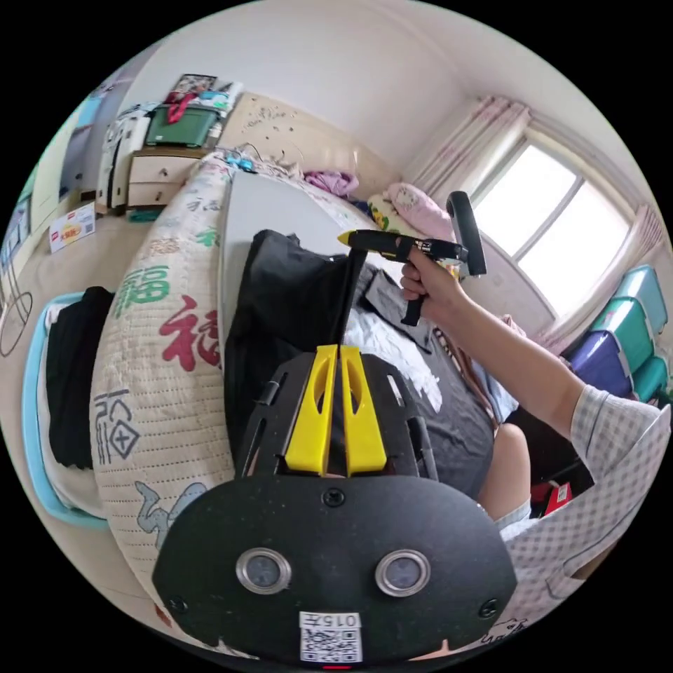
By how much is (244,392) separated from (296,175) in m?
1.803

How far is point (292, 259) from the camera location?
0.369 m

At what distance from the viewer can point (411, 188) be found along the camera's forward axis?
1.359m

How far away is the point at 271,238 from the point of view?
1.177 ft

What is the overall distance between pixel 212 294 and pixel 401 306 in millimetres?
447

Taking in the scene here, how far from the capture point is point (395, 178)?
1.946m

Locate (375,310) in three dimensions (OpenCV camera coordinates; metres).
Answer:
(0.081, -0.074, 0.437)

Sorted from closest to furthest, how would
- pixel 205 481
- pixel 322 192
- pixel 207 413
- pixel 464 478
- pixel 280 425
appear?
pixel 280 425 < pixel 205 481 < pixel 207 413 < pixel 464 478 < pixel 322 192

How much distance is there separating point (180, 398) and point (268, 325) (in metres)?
0.137

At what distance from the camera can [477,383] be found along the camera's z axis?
0.518 m

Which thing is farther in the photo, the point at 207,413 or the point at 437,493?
the point at 207,413

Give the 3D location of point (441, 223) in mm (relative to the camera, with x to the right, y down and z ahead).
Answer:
(761, -898, 1194)

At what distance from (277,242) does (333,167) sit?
204.8 cm

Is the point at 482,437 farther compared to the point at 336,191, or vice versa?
the point at 336,191

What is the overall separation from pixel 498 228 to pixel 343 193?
173.1 cm

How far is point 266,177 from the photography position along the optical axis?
37.18 inches

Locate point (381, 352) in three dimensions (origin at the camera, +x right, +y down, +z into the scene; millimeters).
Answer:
(76, 16, 356)

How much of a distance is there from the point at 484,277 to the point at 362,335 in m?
1.913

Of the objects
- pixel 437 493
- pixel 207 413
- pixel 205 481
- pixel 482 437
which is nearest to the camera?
pixel 437 493

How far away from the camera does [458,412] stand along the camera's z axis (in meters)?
0.371

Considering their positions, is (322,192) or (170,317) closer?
(170,317)

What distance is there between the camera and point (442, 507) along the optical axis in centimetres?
4.0

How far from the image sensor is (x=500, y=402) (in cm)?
48.1
